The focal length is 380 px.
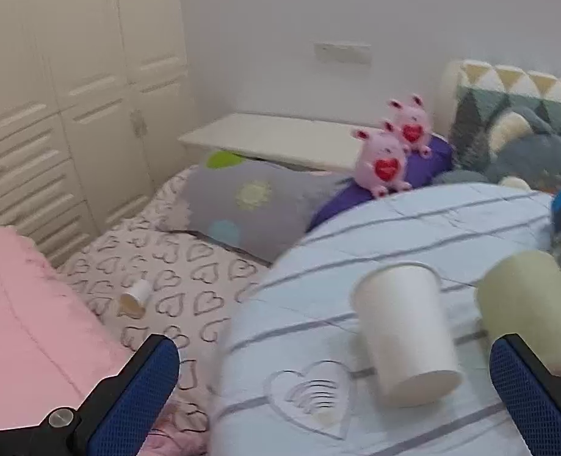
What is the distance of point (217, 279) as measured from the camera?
3.525ft

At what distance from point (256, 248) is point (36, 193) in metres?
1.13

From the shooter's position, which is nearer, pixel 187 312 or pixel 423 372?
pixel 423 372

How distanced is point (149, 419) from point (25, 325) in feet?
2.44

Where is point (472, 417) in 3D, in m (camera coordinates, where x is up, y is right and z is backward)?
(-0.136, 0.131, -0.217)

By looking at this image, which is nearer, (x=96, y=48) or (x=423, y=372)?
(x=423, y=372)

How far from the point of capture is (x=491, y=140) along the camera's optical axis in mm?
906

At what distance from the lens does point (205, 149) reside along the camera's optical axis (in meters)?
1.55

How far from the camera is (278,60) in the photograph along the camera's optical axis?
1.59 metres

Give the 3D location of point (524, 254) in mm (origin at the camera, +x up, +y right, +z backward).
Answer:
(-21, 190, -251)

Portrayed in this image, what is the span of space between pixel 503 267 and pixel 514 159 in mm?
753

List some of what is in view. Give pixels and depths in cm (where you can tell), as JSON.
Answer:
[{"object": "wardrobe", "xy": [5, 41]}, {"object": "pale green cup", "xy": [533, 316], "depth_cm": 21.5}, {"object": "white paper cup", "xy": [408, 331], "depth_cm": 23.1}]

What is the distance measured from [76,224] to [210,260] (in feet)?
3.12

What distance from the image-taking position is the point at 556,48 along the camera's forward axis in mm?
864

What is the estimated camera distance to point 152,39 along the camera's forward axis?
1.72m

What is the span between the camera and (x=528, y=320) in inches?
8.48

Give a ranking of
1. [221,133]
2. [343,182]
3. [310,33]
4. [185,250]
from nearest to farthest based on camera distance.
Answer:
[343,182] < [185,250] < [310,33] < [221,133]

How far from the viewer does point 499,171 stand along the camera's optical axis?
86.4 cm
